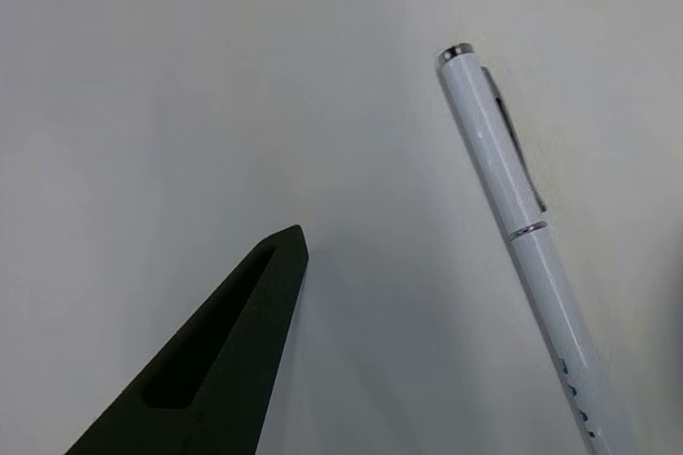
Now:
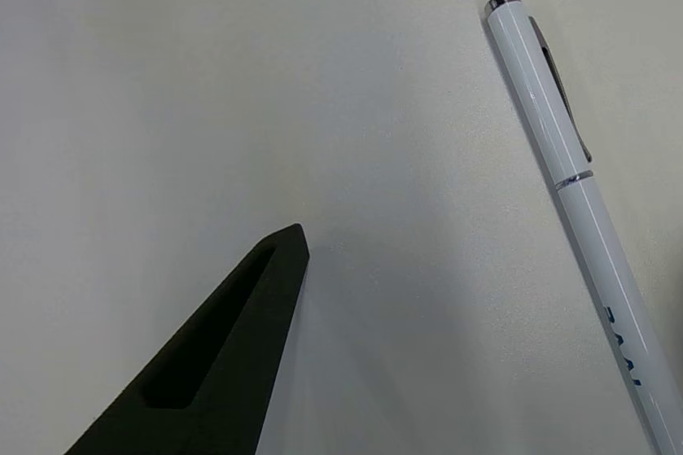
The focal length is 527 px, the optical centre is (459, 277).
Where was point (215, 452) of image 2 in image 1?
on the gripper
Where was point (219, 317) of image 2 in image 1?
on the gripper
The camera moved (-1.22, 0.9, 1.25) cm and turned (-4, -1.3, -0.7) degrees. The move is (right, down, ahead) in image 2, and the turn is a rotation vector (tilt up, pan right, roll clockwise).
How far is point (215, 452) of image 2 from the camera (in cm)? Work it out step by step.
Match in image 1: it moves with the camera, so can't triangulate
Estimated depth ≈ 7.9 cm
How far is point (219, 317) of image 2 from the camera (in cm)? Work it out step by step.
Match in image 1: it moves with the camera, so can't triangulate
Estimated depth ≈ 9.6 cm
